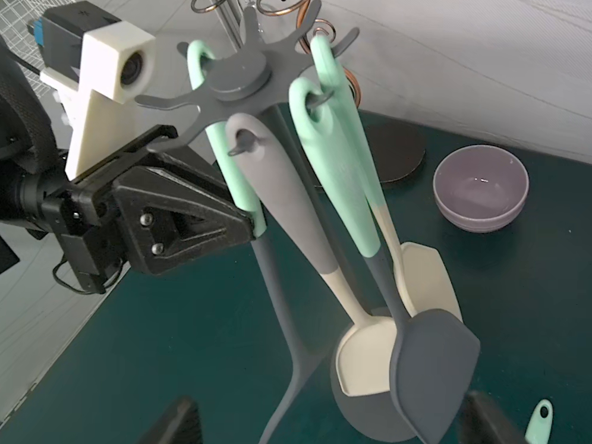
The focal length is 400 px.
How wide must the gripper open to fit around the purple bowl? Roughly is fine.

Just about 12 cm.

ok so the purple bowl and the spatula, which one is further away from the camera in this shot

The purple bowl sits farther back.

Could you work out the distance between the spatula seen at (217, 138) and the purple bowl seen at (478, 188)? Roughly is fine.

It comes to 45 cm.

